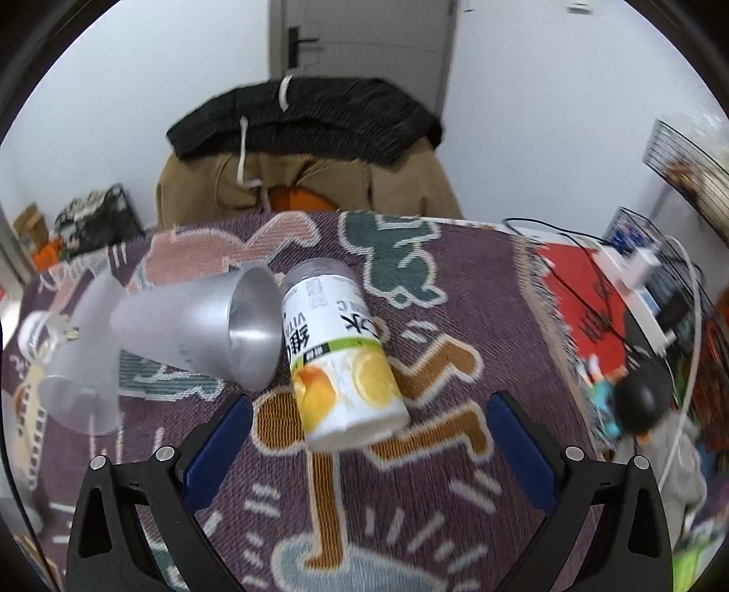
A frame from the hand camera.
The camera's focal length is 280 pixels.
[request] The point at (x=311, y=178) and the point at (x=264, y=481): which of them is farther from the lens? Answer in a sentence.
[reply] The point at (x=311, y=178) is the farther one.
[request] Tell me which of the point at (x=318, y=335) and the point at (x=247, y=95) sits nearer to the lens. Answer in a sentence.
[reply] Pretty sure it's the point at (x=318, y=335).
[request] Find the distance between the point at (x=251, y=199) and the camera. Answer in a sentence.
[reply] The depth is 17.7 inches.
[request] The point at (x=318, y=335) is how far from the point at (x=264, y=481)? Answer in a sentence.
[reply] It comes to 4.3 inches.
[request] Pick the farther one: the point at (x=484, y=197) or the point at (x=324, y=92). Tell me briefly.
[reply] The point at (x=484, y=197), I'd say.
